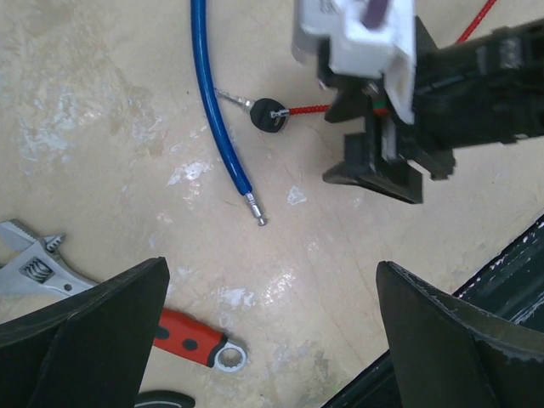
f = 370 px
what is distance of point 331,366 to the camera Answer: Point 331,366 sits about 36.0cm away.
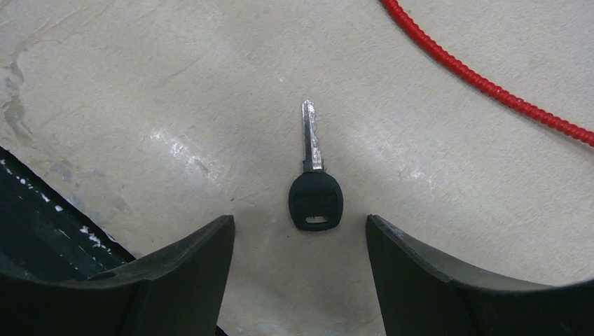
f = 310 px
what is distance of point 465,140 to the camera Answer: Point 465,140 sits about 14.5cm away.
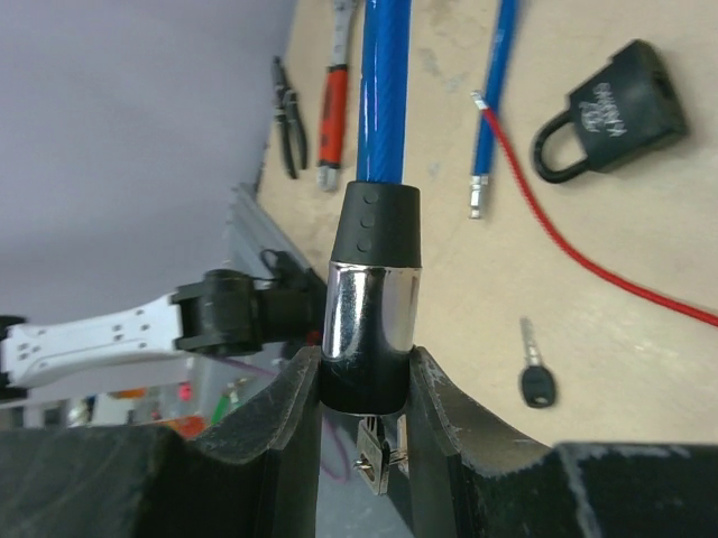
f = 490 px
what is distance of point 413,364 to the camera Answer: Point 413,364 sits about 12.3cm away.
